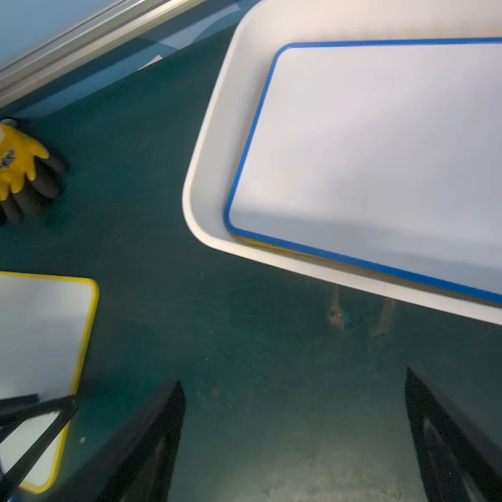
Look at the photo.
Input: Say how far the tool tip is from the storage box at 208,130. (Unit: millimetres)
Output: 247
